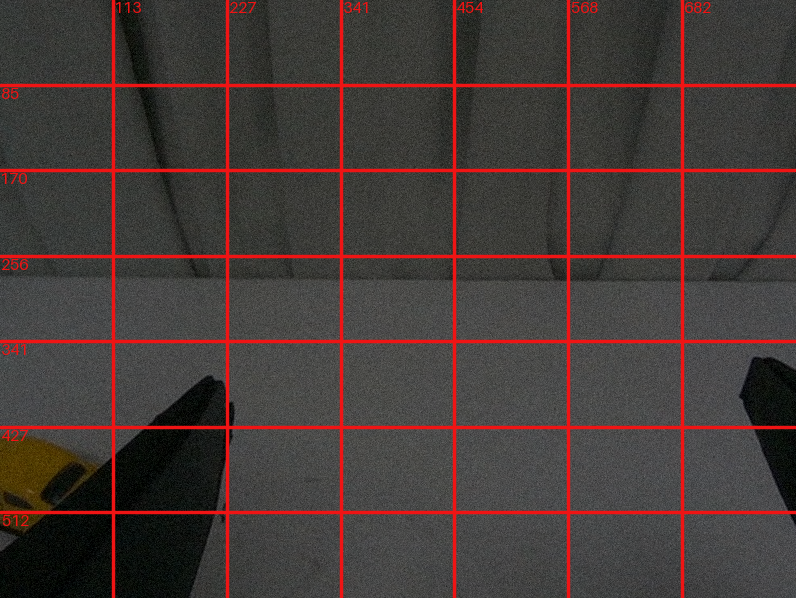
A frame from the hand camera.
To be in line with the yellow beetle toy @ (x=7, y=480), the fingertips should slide 23.2 centimetres left.
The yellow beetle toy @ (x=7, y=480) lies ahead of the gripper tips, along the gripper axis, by 16.3 centimetres.
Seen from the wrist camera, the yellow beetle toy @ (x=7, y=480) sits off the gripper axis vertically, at 22.6 centimetres down.
